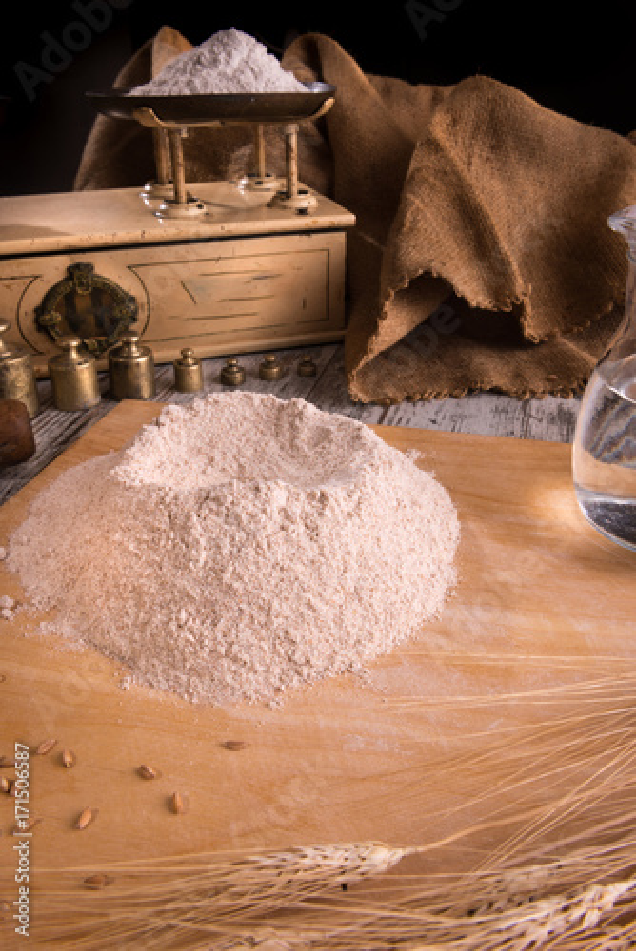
the small brass weight near x=73, y=375 actual length (centimeters):
5.4
camera range to the small brass weight near x=73, y=375 (centimeters):
96.1
the small brass weight near x=73, y=375 span across (centimeters):
3.3
